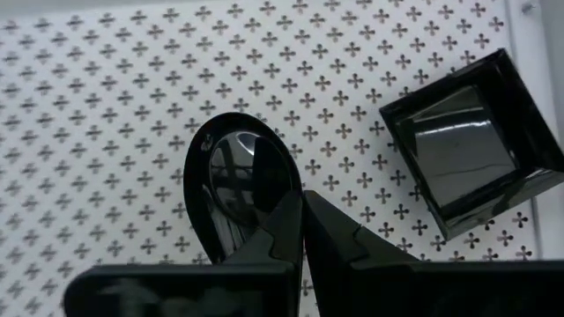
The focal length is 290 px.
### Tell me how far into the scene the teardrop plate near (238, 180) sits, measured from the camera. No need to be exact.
Roughly 13 cm from the viewpoint.

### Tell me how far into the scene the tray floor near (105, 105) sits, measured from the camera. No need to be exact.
Roughly 14 cm from the viewpoint.

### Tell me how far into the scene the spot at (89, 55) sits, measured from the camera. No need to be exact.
Roughly 14 cm from the viewpoint.

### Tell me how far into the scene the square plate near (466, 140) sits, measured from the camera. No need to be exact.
Roughly 13 cm from the viewpoint.

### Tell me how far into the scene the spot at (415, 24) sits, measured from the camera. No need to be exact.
Roughly 14 cm from the viewpoint.

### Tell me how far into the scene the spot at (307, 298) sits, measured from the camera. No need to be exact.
Roughly 13 cm from the viewpoint.

